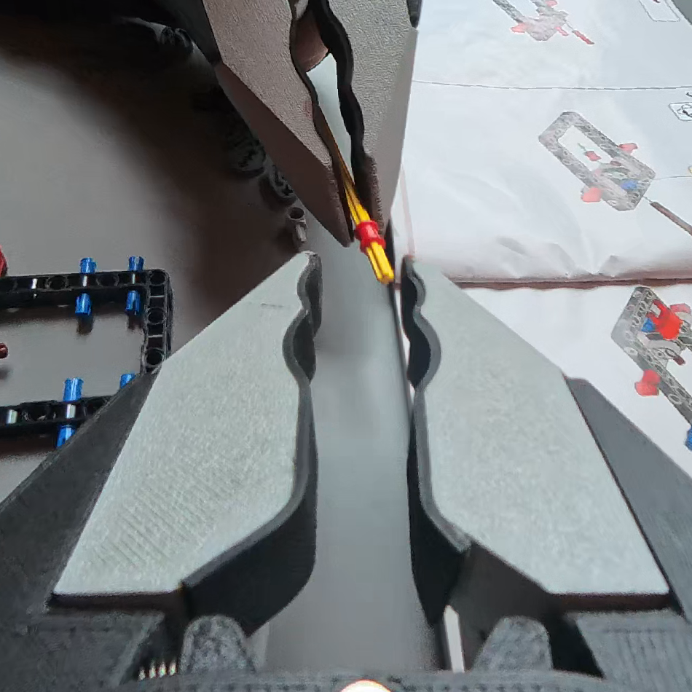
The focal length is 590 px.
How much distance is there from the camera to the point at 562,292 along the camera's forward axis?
0.707 ft

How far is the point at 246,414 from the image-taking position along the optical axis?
0.088 metres

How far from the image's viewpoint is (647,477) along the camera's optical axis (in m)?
0.077

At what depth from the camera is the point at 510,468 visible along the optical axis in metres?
0.079

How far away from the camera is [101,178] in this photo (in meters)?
0.239

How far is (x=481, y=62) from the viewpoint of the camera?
29.4 cm

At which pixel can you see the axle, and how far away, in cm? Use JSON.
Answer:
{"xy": [376, 261], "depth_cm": 16.3}

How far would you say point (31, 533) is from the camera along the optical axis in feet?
0.238

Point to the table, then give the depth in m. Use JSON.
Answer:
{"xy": [58, 350], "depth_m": 0.197}

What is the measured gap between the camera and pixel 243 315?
110 mm

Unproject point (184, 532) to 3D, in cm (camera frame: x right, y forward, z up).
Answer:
(-1.9, 7.2, -2.2)
